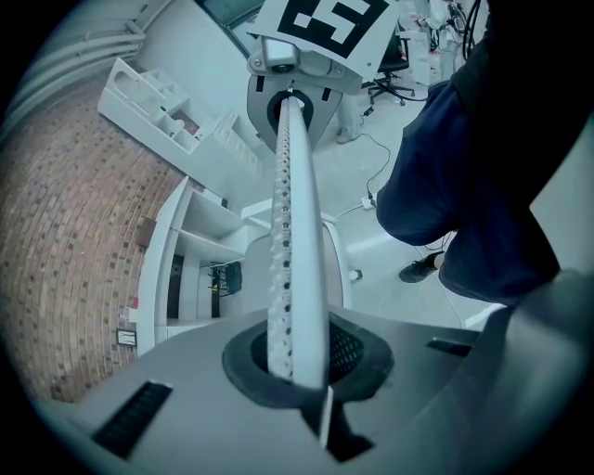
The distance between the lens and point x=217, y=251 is 96.1 centimeters.
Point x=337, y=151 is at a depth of 115.8 centimeters.
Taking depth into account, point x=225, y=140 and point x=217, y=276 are 131.2 centimeters apart.
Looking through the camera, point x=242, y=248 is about 113.9 centimeters away.
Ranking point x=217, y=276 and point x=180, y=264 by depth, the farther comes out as point x=217, y=276.
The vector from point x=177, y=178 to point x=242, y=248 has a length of 107.2 centimeters.
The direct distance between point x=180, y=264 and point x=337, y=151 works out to 170.4 centimeters.
